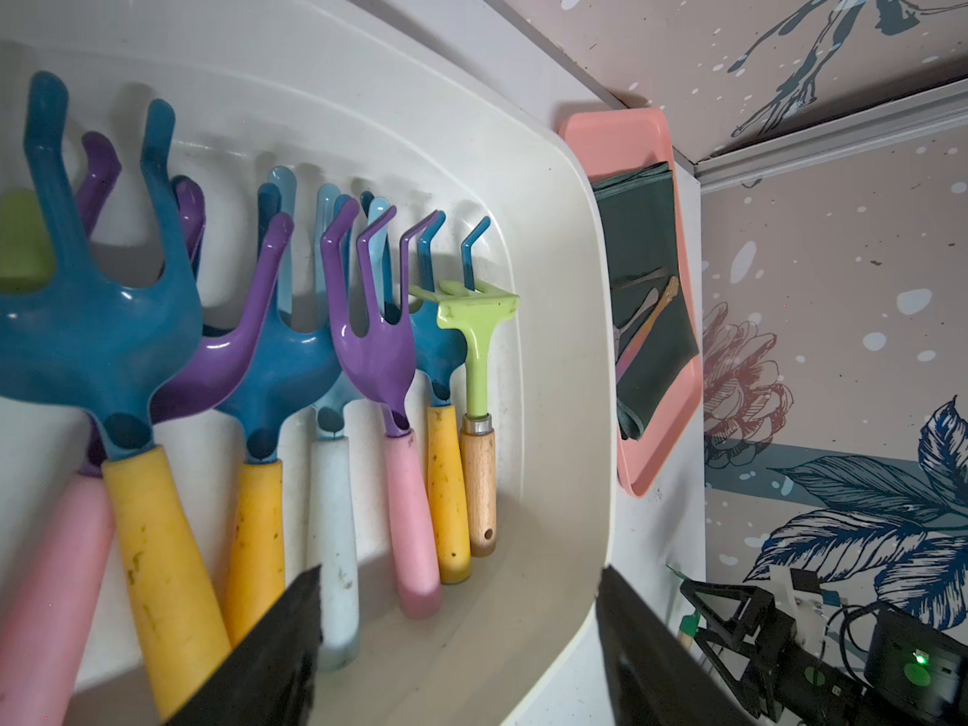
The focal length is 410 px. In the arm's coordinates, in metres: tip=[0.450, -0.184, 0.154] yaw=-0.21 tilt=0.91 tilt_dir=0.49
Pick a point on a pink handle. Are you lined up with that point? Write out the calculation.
Pink handle: pixel (20, 694)
Going straight down, the gripper lands at: (276, 494)
Offset right in the image ≈ -0.073 m
Offset up in the image ≈ -0.043 m
Image right, in the arm's axes = (cos(yaw), sin(yaw)) = (cos(-0.21), sin(-0.21)) = (0.978, -0.208)
Image up, in the arm's axes = (-sin(yaw), cos(yaw)) = (0.208, 0.978)
Move = offset right * image right + offset up * image up = -0.073 * (0.978, -0.208) + (-0.043) * (0.208, 0.978) = (-0.080, -0.027) m
Goal = tip + move = (0.450, -0.184) + (-0.080, -0.027) = (0.370, -0.211) m
Distance to move = sqrt((-0.080)^2 + (-0.027)^2) = 0.084 m
Lined up (within 0.02 m)? 0.084 >= 0.02, so no
